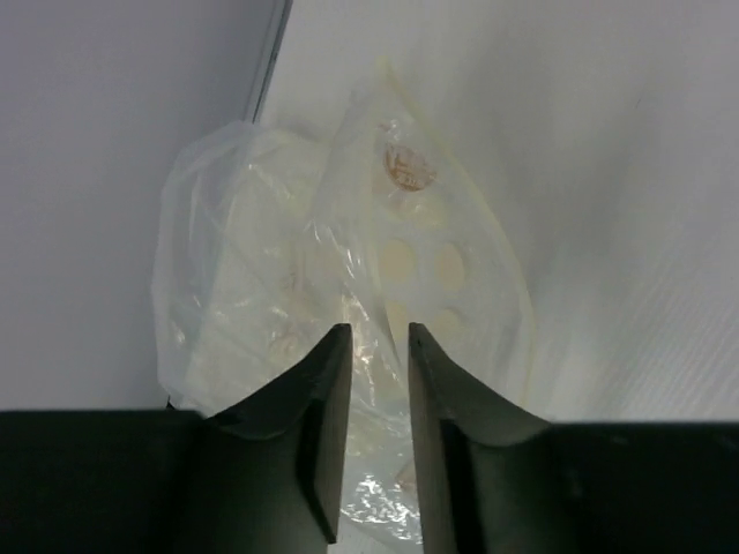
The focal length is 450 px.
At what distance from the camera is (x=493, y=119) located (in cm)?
26.3

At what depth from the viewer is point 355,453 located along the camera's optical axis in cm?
32.2

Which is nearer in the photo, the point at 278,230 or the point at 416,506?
the point at 416,506

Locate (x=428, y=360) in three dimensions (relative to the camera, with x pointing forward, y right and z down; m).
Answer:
(0.108, 0.013, 0.020)

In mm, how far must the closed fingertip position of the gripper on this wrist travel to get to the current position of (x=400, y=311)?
155

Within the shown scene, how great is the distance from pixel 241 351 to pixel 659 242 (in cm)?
32.2

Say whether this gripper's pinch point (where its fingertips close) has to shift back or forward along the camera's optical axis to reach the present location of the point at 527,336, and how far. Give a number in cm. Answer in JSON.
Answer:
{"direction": "forward", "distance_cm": 10.7}

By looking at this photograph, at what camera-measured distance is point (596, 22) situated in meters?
0.231

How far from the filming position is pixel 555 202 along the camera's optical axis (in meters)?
0.245

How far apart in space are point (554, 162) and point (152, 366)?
480 mm

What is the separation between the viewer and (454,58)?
276 millimetres

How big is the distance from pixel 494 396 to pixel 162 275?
45.5cm

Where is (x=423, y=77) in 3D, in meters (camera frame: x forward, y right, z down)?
(0.288, 0.031, -0.128)

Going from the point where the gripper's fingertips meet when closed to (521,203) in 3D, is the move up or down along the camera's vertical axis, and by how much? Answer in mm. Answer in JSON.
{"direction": "up", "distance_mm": 61}

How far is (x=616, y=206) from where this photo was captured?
0.750 ft

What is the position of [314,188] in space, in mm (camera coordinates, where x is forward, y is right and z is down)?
(343, -46, -68)

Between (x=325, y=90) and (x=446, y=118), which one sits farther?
(x=325, y=90)

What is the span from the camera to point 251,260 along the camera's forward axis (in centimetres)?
38.7

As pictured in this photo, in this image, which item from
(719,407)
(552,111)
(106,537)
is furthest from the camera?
(552,111)

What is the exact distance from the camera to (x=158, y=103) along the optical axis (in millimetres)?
390

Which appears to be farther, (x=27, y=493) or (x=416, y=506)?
(x=416, y=506)

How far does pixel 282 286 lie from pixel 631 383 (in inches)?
9.92

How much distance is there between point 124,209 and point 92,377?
0.189 m

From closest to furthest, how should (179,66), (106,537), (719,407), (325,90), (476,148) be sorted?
1. (106,537)
2. (719,407)
3. (476,148)
4. (325,90)
5. (179,66)

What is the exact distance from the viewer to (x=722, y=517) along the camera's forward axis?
0.096 ft

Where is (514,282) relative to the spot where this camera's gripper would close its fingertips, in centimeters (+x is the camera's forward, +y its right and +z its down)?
(11.0, 7.9, -1.7)
